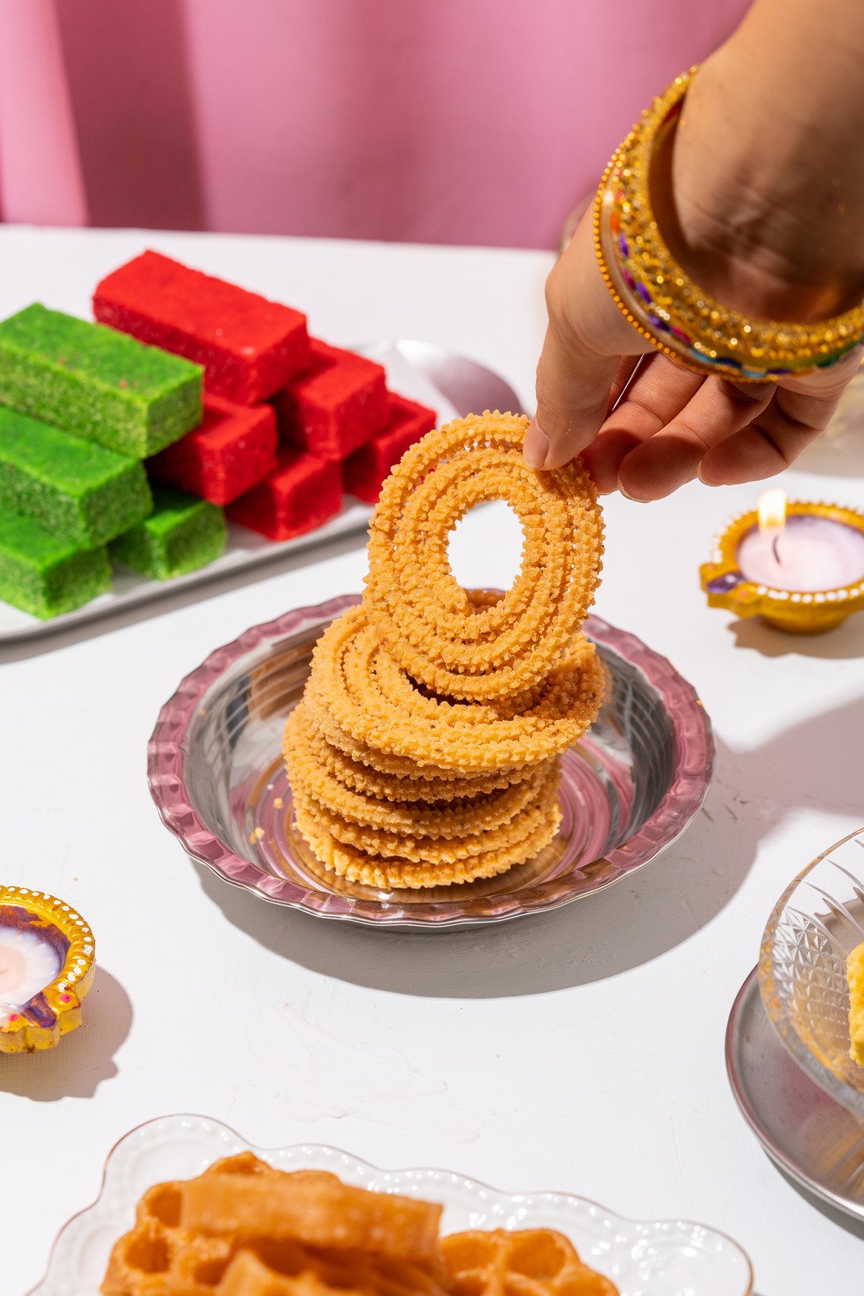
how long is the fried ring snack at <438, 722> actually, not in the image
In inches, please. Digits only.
3.2
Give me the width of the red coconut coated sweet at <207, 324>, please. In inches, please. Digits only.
1.2
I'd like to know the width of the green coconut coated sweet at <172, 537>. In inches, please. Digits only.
1.3
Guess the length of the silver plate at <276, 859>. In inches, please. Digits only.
6.6
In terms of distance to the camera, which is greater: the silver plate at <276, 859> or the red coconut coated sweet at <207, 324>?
red coconut coated sweet
